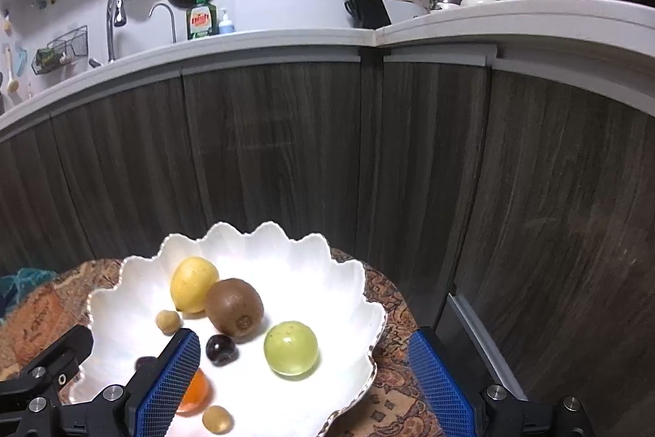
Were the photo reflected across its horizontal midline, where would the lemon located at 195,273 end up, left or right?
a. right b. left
b
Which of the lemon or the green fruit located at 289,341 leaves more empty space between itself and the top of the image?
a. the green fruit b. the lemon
a
